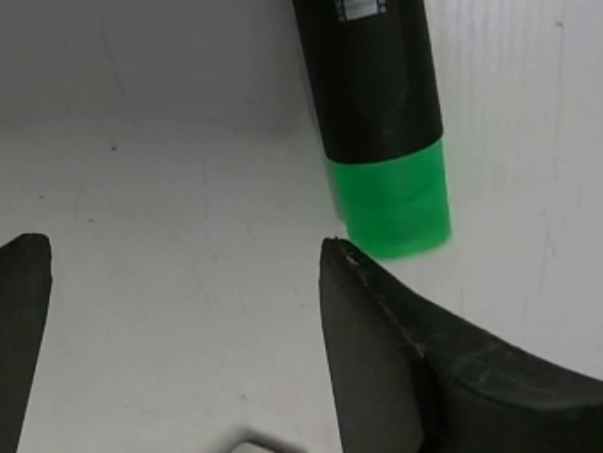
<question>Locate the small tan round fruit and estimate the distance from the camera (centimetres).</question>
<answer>not in the image</answer>
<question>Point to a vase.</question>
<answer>not in the image</answer>
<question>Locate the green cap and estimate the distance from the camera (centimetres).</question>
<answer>(393, 204), 16.6 centimeters</answer>
